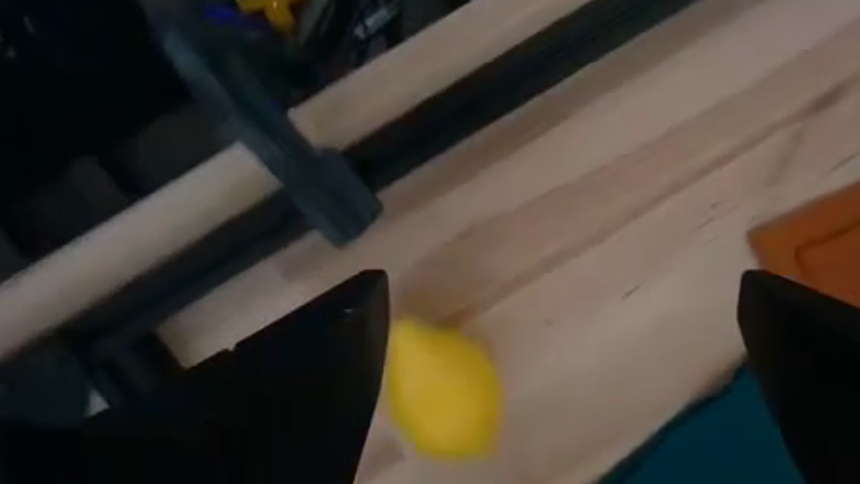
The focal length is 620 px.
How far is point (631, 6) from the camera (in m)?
0.23
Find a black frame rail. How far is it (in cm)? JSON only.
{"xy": [526, 90], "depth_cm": 23.3}
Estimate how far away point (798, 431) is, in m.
0.09
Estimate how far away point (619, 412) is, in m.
0.27
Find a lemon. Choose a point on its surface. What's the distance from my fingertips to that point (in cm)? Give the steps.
Where the fingertips would meet: at (568, 305), depth: about 11.0 cm
Lemon: at (445, 391), depth: about 23.4 cm
Ahead = object depth - fingertip depth = 23.4 - 11.0 = 12.4 cm
Right of the fingertips: about -3.5 cm
Down from the fingertips: about 5.5 cm
Distance = sqrt(ahead^2 + right^2 + down^2) = sqrt(12.4^2 + (-3.5)^2 + 5.5^2) = 14.0 cm
